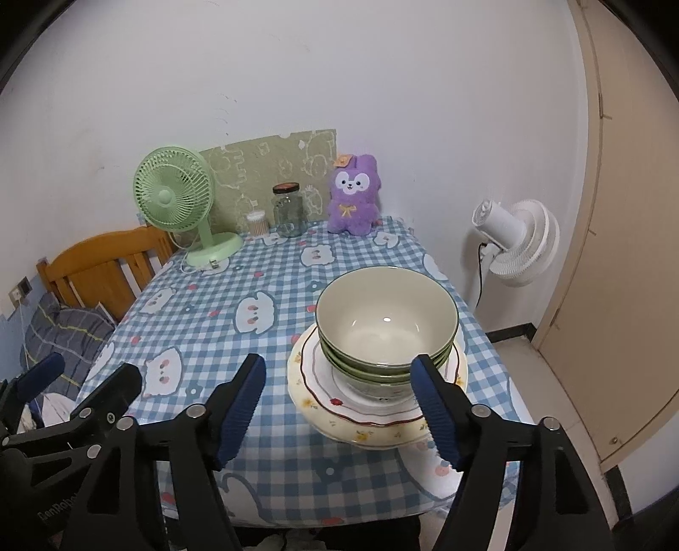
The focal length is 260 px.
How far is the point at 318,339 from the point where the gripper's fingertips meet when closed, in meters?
0.188

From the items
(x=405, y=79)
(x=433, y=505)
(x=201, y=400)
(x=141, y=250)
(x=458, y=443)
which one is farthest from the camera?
(x=141, y=250)

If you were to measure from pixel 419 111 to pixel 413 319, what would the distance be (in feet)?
2.160

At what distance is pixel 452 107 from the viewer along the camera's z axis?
0.582m

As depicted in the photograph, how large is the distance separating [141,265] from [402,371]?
37.58 inches

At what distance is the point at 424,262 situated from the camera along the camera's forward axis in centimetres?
53.1

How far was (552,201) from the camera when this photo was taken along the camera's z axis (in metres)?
0.763

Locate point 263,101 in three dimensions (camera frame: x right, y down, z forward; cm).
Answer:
(-19.8, -51.2, 54.8)

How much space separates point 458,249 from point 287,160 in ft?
2.150

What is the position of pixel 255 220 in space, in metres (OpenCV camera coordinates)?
(-0.223, -0.194, 0.672)

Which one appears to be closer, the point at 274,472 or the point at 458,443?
the point at 458,443

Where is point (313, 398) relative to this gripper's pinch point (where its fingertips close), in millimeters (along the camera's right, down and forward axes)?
(-26, 73, 123)

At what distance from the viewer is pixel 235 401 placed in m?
0.082

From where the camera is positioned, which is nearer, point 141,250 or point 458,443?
point 458,443

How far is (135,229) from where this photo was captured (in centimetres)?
66.5

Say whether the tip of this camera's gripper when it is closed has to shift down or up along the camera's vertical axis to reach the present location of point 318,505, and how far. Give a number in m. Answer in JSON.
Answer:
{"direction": "down", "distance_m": 0.170}

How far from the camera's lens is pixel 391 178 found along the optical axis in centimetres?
71.1

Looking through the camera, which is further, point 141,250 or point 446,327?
point 141,250

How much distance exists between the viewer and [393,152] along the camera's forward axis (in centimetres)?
66.6

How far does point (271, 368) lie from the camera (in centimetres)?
34.1

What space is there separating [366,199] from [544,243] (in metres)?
0.503

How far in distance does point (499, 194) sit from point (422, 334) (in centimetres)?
80.0

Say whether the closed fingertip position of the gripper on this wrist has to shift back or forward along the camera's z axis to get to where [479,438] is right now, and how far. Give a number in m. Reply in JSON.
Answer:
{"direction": "back", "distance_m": 0.067}

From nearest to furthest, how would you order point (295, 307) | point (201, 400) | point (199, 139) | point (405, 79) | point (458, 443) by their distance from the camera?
1. point (458, 443)
2. point (201, 400)
3. point (295, 307)
4. point (405, 79)
5. point (199, 139)

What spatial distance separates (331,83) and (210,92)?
0.337 m

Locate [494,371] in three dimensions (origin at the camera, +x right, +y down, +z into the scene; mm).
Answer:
(212, 108, 295)

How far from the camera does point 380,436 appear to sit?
211 mm
